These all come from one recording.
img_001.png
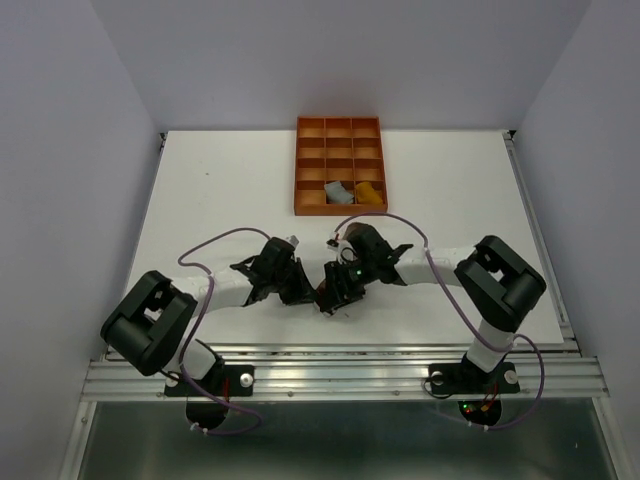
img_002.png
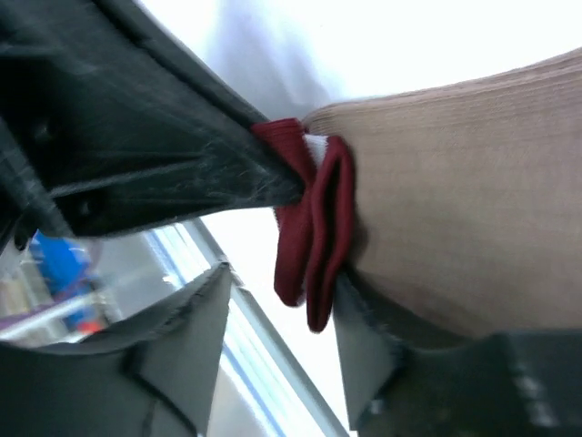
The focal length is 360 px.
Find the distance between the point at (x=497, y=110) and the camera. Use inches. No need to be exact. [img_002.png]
3 in

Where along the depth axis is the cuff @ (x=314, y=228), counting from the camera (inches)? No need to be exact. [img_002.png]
5 in

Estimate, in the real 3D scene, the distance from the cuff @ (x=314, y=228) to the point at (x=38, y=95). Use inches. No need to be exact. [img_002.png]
3 in

